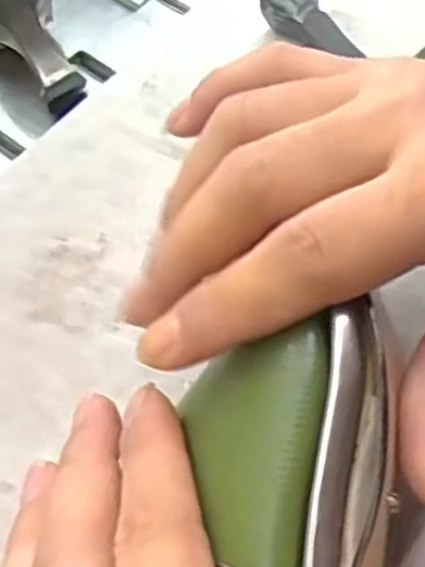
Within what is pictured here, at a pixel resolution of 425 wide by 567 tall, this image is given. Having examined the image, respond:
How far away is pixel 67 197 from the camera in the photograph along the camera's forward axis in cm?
33.1

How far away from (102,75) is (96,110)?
102 millimetres

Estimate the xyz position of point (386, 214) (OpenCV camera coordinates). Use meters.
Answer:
(0.041, -0.016, 0.185)

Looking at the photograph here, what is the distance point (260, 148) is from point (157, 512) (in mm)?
91

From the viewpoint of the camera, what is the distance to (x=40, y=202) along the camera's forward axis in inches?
13.08

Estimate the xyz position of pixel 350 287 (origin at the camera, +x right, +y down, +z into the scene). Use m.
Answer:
(0.033, 0.001, 0.190)

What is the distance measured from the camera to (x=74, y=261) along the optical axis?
0.317m

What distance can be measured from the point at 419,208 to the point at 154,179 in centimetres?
16.3

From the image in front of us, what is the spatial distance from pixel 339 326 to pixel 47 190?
0.561 feet

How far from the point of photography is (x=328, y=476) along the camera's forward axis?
0.195 m

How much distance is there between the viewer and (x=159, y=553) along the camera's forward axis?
0.183m

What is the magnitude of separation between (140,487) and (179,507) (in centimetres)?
1.2

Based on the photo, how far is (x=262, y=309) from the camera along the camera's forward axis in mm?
192

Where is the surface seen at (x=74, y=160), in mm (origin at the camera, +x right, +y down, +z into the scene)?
(-55, -51, 339)

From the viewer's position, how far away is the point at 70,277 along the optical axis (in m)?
0.313

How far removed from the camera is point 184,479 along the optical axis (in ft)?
0.656

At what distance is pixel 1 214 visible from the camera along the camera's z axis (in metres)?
0.331
